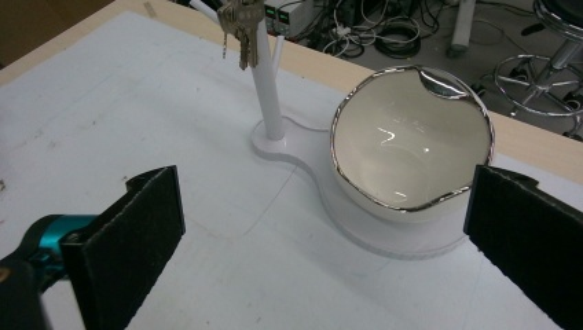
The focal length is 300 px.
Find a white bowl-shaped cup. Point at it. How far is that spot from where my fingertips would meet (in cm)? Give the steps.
Where the fingertips would meet: at (314, 182), depth ≈ 11.2 cm
White bowl-shaped cup: at (411, 138), depth ≈ 29.8 cm
Forward = object depth − fingertip depth = 29.8 − 11.2 = 18.6 cm
Right of the fingertips ≈ 11.2 cm
Down from the fingertips ≈ -3.3 cm
Straight-line distance = √(forward² + right² + down²) = √(18.6² + 11.2² + (-3.3)²) = 22.0 cm
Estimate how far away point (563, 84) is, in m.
1.078
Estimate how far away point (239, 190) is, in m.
0.328
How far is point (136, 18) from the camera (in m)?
0.537
